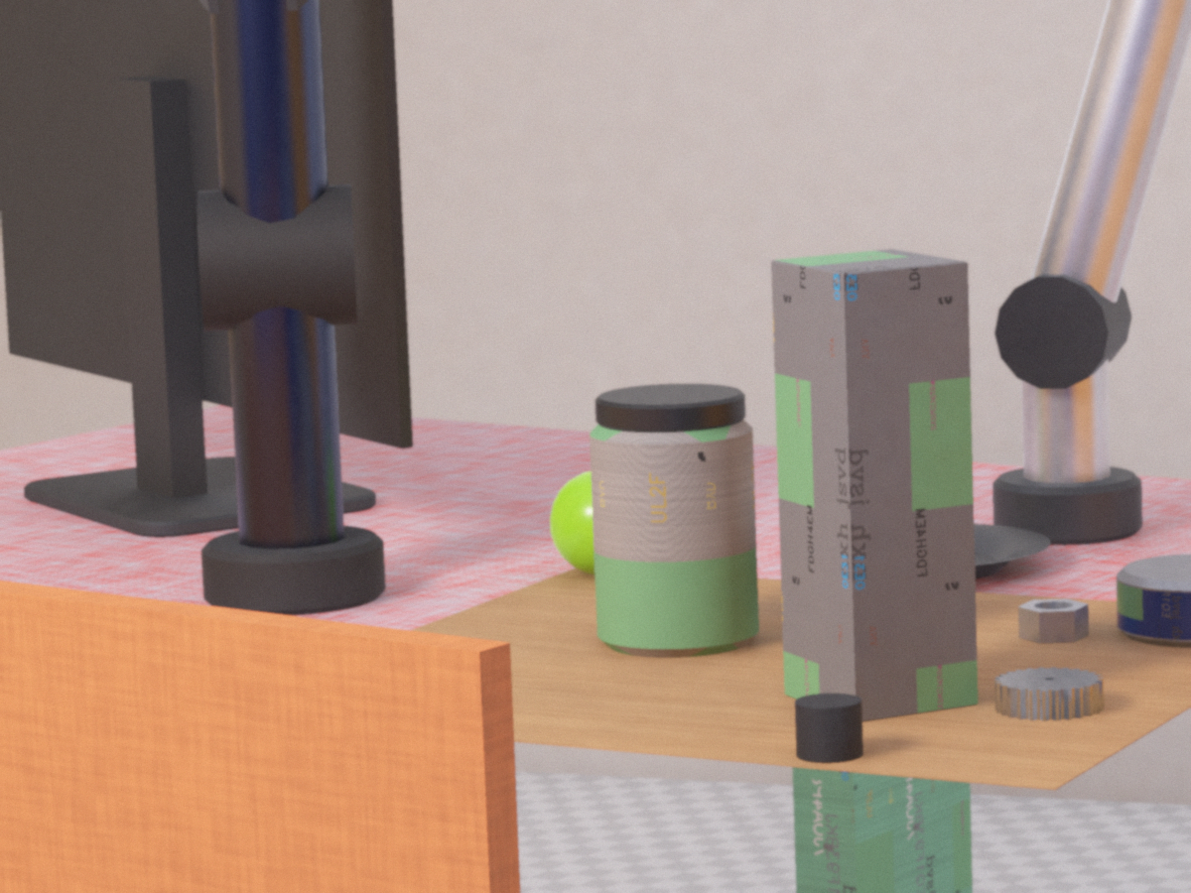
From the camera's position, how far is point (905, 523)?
6.328 feet

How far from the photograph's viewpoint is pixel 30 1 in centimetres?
276.8

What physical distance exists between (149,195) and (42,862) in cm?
85.5

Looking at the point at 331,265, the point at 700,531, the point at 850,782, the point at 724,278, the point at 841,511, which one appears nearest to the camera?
the point at 841,511

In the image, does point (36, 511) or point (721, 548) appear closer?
point (721, 548)

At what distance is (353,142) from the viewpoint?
93.74 inches

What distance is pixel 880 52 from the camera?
4793 mm

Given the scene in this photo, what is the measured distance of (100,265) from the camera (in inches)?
106.97

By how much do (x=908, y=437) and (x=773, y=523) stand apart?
560mm

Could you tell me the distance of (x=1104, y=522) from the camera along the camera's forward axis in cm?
236.7

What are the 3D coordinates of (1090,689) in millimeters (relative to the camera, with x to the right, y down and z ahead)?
(238, 117, 1925)

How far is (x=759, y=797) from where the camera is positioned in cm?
493.0

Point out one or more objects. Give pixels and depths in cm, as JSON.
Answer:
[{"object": "cylinder", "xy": [829, 727], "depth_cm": 185.1}, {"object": "gear", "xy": [1049, 694], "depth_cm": 192.1}]

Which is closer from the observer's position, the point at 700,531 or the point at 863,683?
the point at 863,683

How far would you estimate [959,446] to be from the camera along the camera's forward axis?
193.6 centimetres

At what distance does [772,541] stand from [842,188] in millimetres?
2453

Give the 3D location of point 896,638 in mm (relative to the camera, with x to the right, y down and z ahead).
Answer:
(146, 93, 1935)

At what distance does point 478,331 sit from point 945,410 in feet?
10.236
